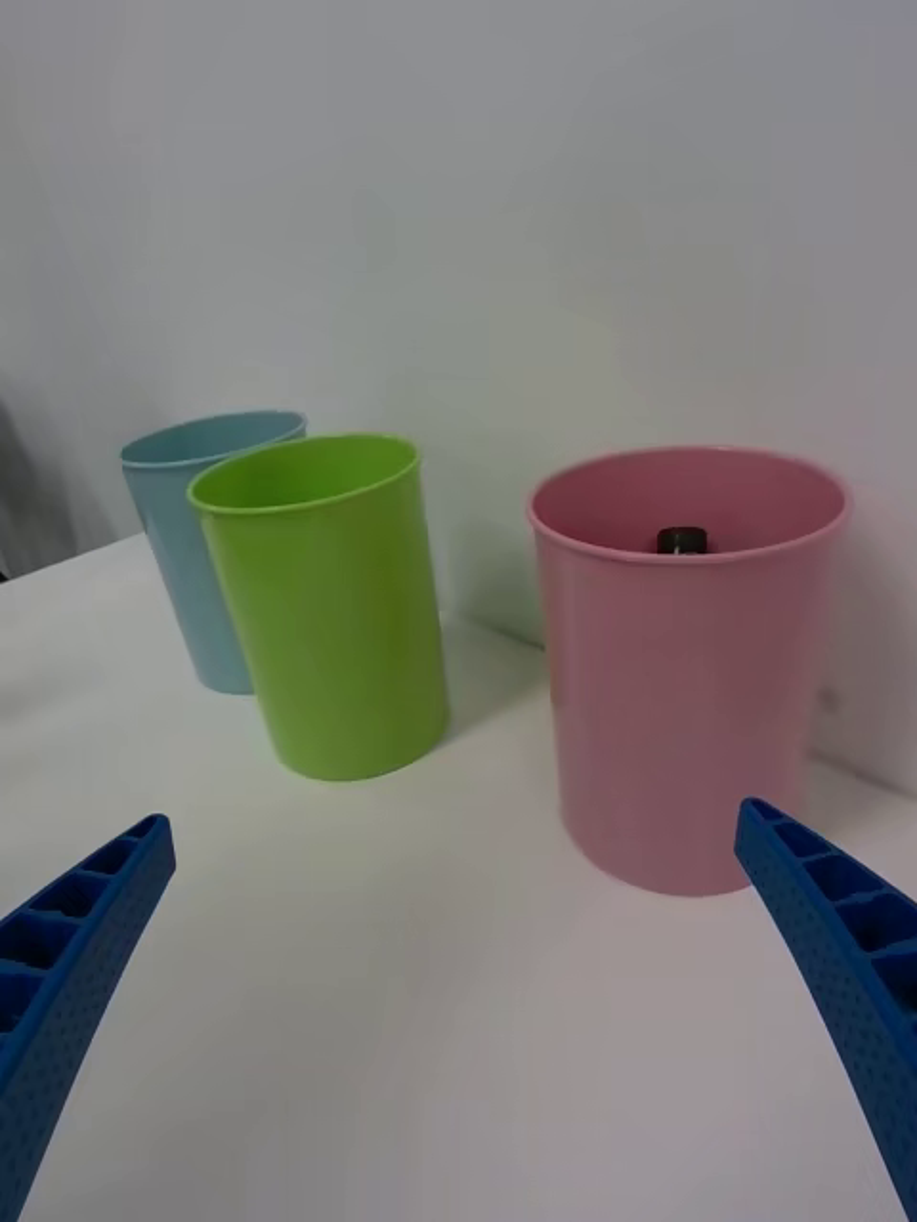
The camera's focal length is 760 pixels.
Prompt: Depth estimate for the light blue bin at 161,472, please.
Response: 58.6 centimeters.

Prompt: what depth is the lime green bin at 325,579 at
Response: 48.5 centimeters.

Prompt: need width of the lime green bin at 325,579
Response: 14.3 centimeters.

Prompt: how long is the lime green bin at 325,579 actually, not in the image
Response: 26.6 centimeters.

